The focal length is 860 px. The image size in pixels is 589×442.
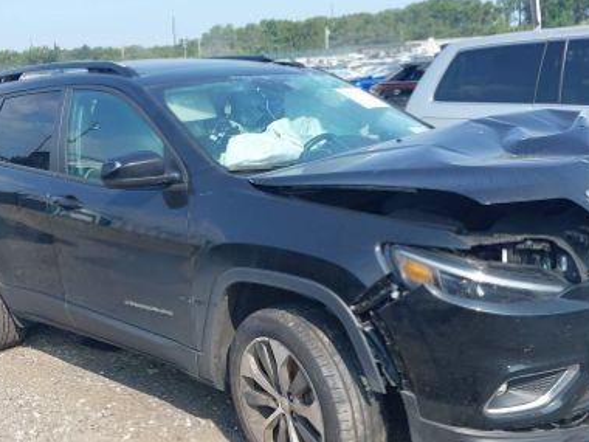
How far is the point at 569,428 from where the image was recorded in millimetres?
3145

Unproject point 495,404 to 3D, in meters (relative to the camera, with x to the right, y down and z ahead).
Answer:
(0.71, 0.65, 3.06)

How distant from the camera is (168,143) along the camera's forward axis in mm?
3979

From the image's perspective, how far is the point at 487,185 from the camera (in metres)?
3.01

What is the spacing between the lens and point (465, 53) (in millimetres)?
7718

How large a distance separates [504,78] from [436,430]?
4.89 metres

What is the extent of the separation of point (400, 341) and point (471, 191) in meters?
0.59

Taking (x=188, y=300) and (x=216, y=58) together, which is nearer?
(x=188, y=300)

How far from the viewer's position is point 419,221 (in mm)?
3124

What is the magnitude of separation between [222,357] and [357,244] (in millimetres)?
996

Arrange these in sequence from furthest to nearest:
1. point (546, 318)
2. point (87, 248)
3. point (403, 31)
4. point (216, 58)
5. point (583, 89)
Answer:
point (403, 31) → point (583, 89) → point (216, 58) → point (87, 248) → point (546, 318)

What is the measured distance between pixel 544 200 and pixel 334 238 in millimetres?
764

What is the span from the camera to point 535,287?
3.05 m

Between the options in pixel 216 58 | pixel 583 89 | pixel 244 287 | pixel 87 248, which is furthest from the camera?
pixel 583 89

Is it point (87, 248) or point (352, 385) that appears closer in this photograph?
point (352, 385)

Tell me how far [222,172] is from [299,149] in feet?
1.75

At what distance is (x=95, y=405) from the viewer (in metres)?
4.59

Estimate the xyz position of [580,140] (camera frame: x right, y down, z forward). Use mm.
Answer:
(1156, -325, 3530)

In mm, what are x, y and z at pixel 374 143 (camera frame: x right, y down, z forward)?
(397, -386, 4316)

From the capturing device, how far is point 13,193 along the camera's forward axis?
4.88 metres

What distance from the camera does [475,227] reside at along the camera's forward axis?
3.09 metres

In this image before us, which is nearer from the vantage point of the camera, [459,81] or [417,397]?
[417,397]

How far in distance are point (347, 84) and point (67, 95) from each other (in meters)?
1.62
